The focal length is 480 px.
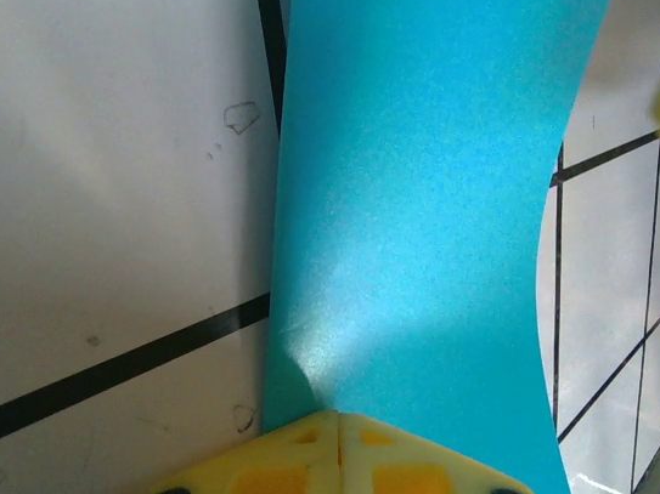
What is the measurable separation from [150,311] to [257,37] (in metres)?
0.04

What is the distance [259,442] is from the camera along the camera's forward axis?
0.08 meters

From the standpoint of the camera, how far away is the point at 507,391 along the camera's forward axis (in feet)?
0.44

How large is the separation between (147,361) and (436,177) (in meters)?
0.07

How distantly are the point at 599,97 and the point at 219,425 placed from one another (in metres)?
0.16

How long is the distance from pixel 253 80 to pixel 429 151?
42 mm

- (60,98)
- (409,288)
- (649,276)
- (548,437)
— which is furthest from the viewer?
(649,276)

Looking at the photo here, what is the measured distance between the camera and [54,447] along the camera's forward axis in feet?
0.20

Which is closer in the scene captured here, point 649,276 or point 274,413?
point 274,413

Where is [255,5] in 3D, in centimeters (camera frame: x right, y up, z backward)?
(-1.1, 3.6, -7.1)

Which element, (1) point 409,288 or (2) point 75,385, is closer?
(2) point 75,385

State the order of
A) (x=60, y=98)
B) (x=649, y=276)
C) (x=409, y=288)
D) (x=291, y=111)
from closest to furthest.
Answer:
(x=60, y=98), (x=291, y=111), (x=409, y=288), (x=649, y=276)

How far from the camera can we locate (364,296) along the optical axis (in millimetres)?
92

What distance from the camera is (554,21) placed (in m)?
0.13

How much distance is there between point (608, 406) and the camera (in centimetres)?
21.5

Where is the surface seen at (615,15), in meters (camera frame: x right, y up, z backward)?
(0.093, 0.076, -0.159)

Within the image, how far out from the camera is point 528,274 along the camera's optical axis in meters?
0.14

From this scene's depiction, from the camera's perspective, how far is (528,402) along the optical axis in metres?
0.14

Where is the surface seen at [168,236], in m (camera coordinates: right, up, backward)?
(-0.023, 0.002, -0.067)

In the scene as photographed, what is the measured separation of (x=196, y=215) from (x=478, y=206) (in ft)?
0.23

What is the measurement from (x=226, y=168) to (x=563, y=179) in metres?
0.12

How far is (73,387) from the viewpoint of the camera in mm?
61
